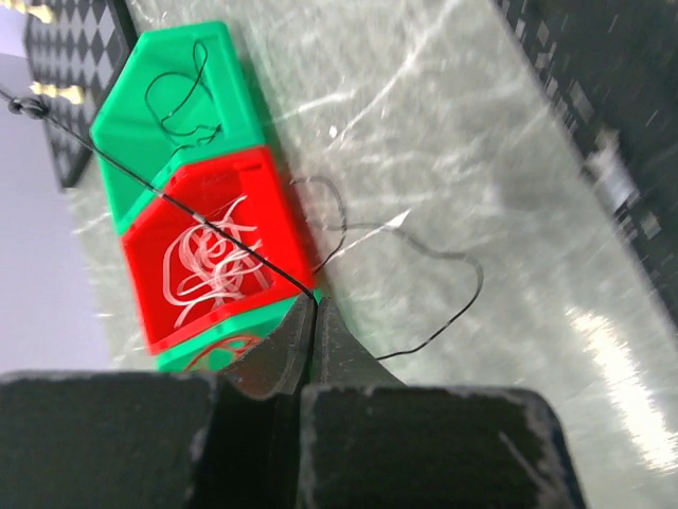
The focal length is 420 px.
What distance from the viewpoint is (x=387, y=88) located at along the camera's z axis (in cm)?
28.3

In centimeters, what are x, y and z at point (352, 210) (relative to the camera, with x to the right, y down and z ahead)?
(1.1, -3.5, 31.3)

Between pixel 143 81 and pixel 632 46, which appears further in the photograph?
pixel 143 81

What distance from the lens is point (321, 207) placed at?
13.12 inches

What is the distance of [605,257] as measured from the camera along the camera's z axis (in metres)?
0.210

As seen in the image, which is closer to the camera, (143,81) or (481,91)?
(481,91)

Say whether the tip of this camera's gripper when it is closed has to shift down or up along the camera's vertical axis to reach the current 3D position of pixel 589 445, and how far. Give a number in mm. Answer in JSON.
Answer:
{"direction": "down", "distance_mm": 85}

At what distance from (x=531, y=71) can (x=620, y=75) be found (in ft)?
0.139

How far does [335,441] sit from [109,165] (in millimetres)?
457

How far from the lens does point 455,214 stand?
26.1 centimetres

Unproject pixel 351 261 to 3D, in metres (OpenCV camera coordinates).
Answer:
(0.010, 0.003, 0.318)

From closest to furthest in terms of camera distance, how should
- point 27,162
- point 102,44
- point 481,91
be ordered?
point 481,91, point 102,44, point 27,162

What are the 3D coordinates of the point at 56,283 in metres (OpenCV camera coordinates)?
(-0.454, 0.043, 0.663)

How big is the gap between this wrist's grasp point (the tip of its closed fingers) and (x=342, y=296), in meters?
0.179

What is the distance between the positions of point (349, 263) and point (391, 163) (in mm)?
82

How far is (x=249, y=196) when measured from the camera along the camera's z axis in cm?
31.9

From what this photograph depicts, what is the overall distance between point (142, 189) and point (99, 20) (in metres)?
0.267

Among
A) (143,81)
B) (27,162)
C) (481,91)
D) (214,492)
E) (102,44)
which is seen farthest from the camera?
(27,162)

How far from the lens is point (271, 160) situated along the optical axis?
1.080 feet

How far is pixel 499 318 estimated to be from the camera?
0.816 feet

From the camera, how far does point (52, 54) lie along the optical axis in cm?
63.8

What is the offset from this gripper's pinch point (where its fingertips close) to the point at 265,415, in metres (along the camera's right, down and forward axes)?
(-0.002, -0.001, -0.105)

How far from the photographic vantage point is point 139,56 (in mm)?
345

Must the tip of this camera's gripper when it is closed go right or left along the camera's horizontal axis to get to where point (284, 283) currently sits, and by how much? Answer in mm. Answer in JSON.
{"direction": "left", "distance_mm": 33}

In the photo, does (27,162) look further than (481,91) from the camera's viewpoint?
Yes

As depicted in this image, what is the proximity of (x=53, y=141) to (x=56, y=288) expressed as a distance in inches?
9.49

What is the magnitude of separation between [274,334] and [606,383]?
19.7cm
